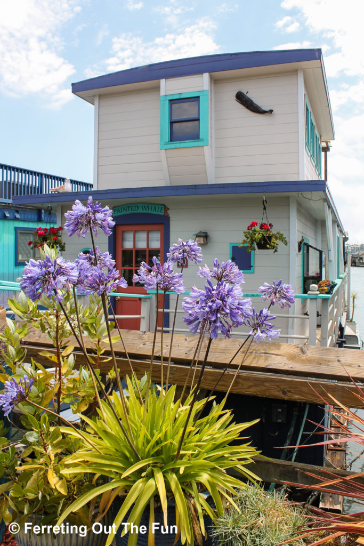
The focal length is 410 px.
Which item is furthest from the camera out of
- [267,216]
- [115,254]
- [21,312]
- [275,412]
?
[115,254]

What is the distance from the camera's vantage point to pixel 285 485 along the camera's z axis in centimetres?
249

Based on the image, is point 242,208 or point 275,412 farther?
point 242,208

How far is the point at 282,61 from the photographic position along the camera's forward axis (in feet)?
24.3

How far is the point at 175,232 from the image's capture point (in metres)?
8.17

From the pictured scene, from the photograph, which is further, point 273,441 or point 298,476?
point 273,441

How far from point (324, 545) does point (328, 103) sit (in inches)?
385

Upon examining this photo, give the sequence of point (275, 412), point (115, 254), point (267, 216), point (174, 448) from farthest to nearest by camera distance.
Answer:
point (115, 254) > point (267, 216) > point (275, 412) > point (174, 448)

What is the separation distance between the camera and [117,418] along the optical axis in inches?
67.7

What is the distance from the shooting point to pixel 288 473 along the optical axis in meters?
2.27

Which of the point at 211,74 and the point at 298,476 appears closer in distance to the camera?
the point at 298,476

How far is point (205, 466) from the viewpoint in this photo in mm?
1684

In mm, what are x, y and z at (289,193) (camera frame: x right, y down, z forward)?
(1804, -1336, 6926)

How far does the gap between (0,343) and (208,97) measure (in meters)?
6.85

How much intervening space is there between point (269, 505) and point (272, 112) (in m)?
7.24

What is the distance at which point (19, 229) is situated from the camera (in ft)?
45.2

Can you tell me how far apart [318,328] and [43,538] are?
840 centimetres

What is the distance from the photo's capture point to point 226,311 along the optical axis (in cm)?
152

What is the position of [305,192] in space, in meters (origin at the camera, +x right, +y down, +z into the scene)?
(2.02, -1.32, 6.75)

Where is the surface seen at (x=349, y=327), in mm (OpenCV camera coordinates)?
(5996, 1957, 14805)

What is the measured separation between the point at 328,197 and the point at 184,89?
11.6 feet

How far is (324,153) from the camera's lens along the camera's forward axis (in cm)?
1748

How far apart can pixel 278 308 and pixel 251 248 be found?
4.28 feet
